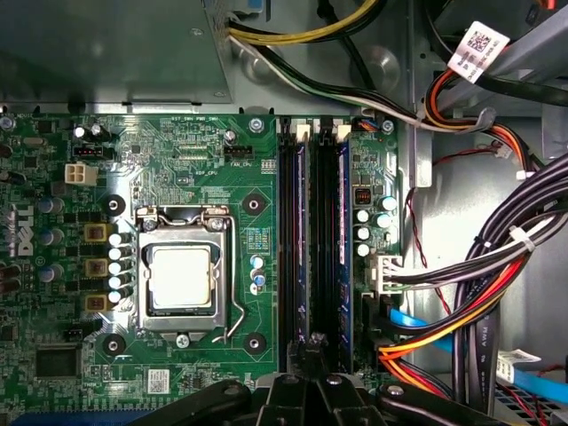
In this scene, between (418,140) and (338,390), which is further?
(418,140)

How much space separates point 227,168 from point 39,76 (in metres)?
0.097

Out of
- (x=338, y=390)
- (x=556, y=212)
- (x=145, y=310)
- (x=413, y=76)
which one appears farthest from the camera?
(x=413, y=76)

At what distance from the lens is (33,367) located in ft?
0.607

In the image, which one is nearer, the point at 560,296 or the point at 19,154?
the point at 19,154

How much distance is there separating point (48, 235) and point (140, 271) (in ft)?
0.169

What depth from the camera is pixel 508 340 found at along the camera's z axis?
21.7cm

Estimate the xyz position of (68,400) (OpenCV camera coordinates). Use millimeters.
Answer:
(-114, 98, 186)

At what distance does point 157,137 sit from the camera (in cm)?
19.1

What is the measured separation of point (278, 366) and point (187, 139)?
0.432 feet

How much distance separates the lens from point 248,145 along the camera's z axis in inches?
7.58

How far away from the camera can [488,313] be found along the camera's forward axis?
146 mm

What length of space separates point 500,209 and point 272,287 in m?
0.116

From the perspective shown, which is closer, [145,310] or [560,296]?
[145,310]

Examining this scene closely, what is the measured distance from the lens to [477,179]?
216mm

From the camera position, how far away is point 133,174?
0.190m

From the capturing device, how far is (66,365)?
0.606 feet

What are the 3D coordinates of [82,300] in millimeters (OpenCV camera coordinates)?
(-107, 44, 187)

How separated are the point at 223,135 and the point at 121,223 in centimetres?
7.3

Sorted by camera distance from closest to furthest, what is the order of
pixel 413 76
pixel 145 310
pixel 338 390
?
pixel 338 390 → pixel 145 310 → pixel 413 76

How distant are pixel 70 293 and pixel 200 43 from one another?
0.146m

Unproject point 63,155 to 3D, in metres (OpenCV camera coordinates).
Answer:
(-0.118, -0.034, 0.188)

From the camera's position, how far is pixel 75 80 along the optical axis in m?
0.167
